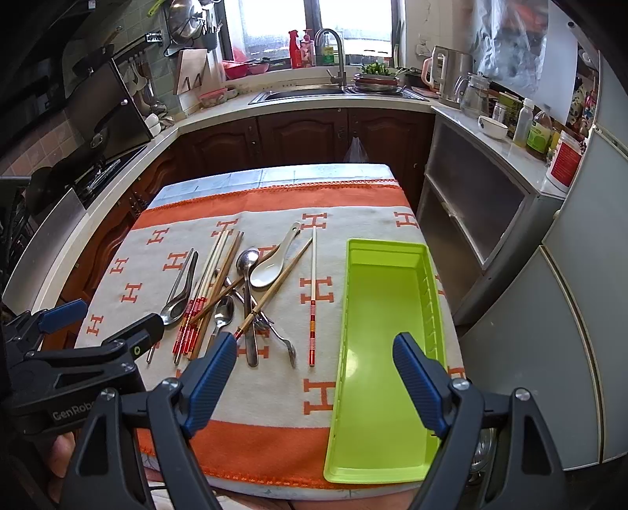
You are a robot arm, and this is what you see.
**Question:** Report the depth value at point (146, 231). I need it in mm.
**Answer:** 464

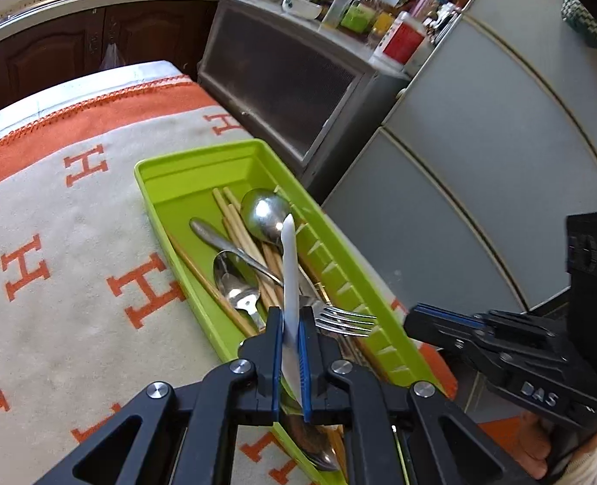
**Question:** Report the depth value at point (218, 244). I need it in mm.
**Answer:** 198

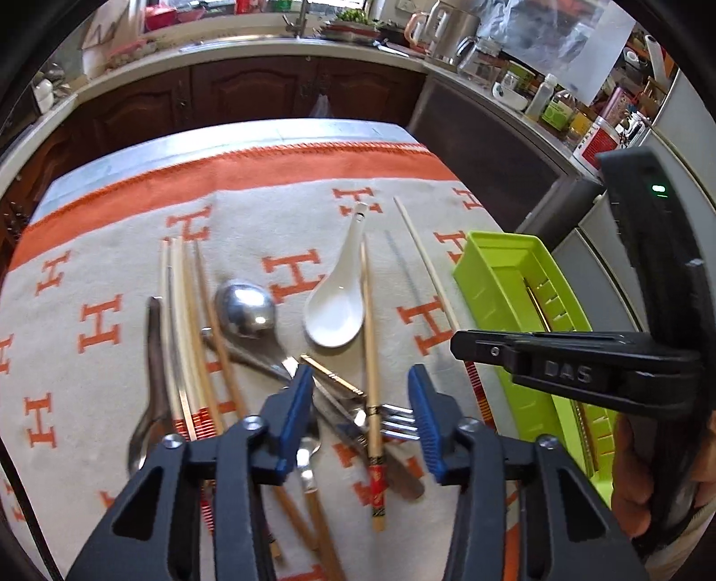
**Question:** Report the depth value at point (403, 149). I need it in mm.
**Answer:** 374

